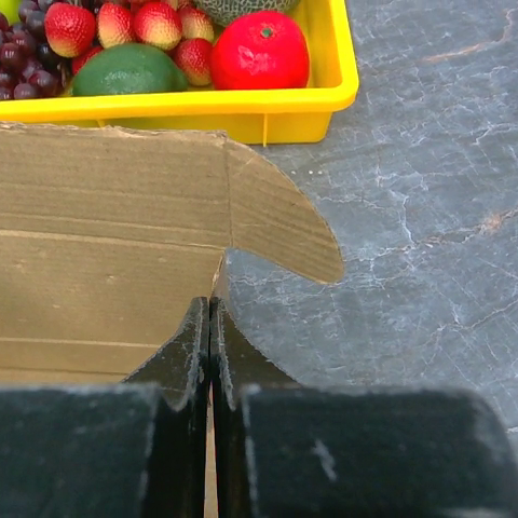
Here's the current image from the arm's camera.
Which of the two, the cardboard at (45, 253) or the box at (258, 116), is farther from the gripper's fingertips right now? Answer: box
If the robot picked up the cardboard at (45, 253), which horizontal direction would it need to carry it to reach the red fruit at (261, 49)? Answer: right
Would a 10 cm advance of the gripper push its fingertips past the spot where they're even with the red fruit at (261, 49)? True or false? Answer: false
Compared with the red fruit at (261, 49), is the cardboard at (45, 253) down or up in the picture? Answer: down
